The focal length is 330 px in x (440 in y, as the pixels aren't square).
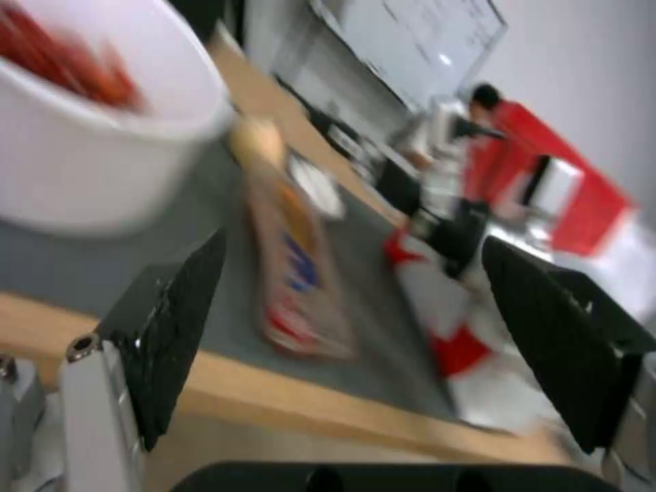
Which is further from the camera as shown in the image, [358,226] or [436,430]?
[358,226]

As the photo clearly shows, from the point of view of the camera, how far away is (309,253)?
1.194ft

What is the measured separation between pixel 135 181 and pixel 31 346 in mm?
95

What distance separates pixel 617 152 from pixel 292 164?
193.97 inches

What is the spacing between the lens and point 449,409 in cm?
44.2

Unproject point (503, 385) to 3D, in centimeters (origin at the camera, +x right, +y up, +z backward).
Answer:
(23.3, -14.0, -43.6)

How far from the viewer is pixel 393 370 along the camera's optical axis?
41.3 centimetres

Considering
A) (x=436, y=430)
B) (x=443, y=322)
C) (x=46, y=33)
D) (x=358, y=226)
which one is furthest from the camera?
(x=358, y=226)

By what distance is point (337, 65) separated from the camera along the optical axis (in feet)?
10.183

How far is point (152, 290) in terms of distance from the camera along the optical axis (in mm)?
87

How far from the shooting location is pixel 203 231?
12.68 inches

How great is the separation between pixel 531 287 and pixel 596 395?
27 millimetres

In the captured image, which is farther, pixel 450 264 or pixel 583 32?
pixel 583 32

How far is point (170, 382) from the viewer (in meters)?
0.089

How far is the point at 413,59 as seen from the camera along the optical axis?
3.176 meters

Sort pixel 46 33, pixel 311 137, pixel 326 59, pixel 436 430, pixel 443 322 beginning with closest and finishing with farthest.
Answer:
pixel 46 33 → pixel 436 430 → pixel 443 322 → pixel 311 137 → pixel 326 59

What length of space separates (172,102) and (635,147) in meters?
5.328

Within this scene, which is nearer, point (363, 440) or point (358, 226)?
point (363, 440)

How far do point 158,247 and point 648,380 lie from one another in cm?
29.2

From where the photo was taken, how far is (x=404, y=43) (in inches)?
121.15

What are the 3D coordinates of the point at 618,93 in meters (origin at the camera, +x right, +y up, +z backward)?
(3.158, 1.217, -3.566)

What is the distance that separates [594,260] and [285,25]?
291.9cm

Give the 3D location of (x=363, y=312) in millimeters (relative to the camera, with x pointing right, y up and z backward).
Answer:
(48, -69, -449)
